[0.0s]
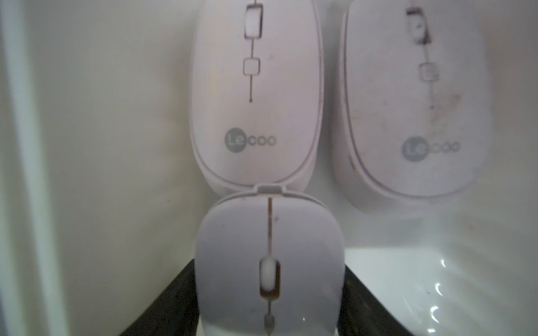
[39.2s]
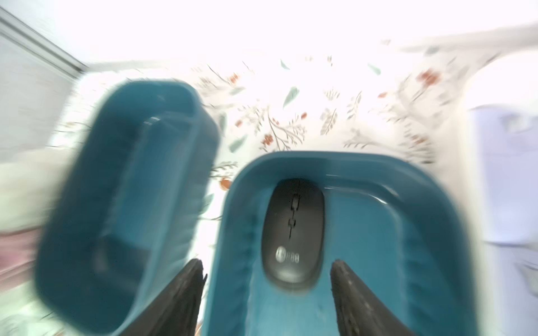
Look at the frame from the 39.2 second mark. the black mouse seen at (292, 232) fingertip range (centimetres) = 9
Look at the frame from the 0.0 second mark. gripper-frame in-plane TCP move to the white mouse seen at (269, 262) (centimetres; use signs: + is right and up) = 0, 3
